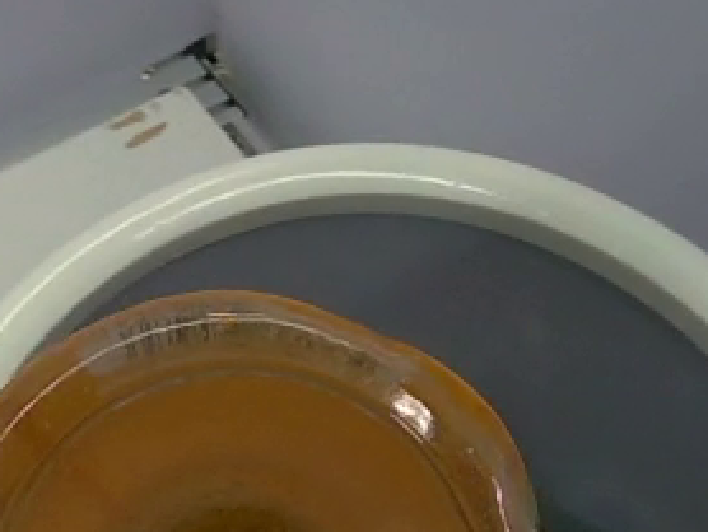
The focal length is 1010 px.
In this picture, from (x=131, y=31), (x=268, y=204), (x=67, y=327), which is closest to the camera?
(x=67, y=327)

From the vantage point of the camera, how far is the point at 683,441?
311 millimetres

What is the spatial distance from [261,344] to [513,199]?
0.671 feet

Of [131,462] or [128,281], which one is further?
[128,281]

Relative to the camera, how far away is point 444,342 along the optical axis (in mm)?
341

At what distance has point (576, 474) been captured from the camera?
1.165ft

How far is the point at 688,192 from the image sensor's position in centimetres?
41.7

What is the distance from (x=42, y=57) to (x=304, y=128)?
0.179 metres

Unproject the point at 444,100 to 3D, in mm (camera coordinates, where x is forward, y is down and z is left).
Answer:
(533, -85, -45)

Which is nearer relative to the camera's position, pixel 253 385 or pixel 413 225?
pixel 253 385

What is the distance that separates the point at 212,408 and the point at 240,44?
0.637m

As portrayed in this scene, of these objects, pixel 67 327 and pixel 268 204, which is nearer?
pixel 67 327

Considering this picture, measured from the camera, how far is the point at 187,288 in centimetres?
29.8

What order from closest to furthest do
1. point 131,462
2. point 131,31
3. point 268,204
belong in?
point 131,462 → point 268,204 → point 131,31

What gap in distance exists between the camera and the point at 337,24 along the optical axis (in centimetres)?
58.9

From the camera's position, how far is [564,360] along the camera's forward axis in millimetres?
328

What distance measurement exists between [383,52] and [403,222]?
0.276 m

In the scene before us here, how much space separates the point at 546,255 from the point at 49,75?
45.9 centimetres

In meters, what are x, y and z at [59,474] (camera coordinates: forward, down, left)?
(0.097, 0.021, 0.029)

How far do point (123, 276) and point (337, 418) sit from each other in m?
0.190

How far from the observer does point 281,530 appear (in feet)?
0.329

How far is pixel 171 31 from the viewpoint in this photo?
0.707 meters

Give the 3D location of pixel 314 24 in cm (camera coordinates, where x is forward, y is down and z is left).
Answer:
(61.1, -14.4, 2.5)
